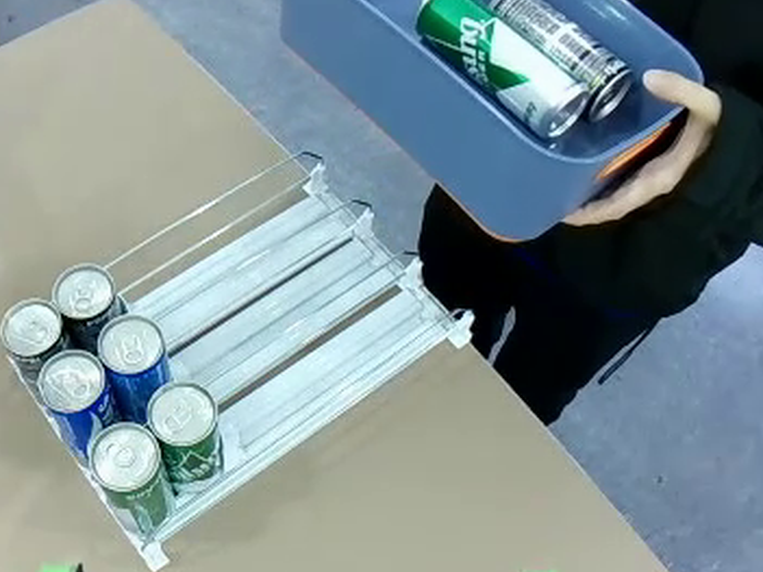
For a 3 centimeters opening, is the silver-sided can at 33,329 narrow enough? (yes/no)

no

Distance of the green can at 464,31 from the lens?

51.0 centimeters

